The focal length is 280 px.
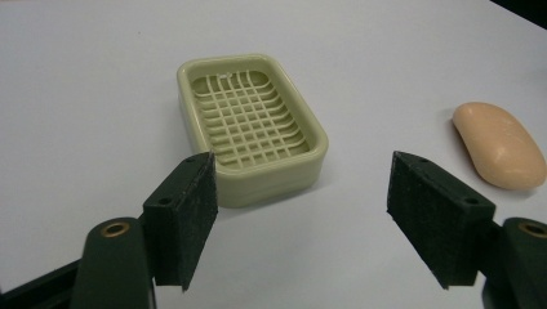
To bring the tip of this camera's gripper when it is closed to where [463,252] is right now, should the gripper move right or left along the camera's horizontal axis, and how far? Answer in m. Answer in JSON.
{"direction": "right", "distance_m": 0.037}

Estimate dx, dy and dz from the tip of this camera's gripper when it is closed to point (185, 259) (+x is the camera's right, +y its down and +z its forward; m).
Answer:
(-0.033, 0.021, -0.041)

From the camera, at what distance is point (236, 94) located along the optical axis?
0.760ft

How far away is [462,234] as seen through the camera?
0.068 m

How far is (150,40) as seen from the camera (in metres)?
0.290

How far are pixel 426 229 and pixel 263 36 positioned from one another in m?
0.296

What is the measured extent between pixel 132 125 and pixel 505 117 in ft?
1.018

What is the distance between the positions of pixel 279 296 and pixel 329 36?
0.992 ft

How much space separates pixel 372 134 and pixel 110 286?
0.227 metres

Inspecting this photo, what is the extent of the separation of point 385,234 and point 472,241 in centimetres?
12.1

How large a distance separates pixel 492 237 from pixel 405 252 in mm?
121

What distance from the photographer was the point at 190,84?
0.714 ft

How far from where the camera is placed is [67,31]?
0.923ft

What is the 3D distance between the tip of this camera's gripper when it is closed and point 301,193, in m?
0.084

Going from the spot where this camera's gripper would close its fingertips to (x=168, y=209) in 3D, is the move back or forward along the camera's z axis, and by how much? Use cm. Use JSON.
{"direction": "back", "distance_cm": 4.6}

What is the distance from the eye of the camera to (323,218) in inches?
7.23

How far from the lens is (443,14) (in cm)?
44.0

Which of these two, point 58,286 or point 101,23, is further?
point 101,23

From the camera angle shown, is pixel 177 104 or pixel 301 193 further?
pixel 177 104

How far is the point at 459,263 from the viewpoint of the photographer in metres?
0.069

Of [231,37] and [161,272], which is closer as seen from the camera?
[161,272]

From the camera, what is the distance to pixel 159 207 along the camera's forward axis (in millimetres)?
67

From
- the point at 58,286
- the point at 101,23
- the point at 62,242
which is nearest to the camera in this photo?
the point at 58,286

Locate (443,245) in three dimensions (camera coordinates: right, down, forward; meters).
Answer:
(0.045, 0.024, 0.074)

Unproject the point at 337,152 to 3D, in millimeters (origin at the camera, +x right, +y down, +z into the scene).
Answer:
(52, -1, 223)

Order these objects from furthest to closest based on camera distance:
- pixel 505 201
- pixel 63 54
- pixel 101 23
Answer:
pixel 101 23
pixel 63 54
pixel 505 201

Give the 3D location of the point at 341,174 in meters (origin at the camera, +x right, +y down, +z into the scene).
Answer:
(0.052, 0.015, 0.209)
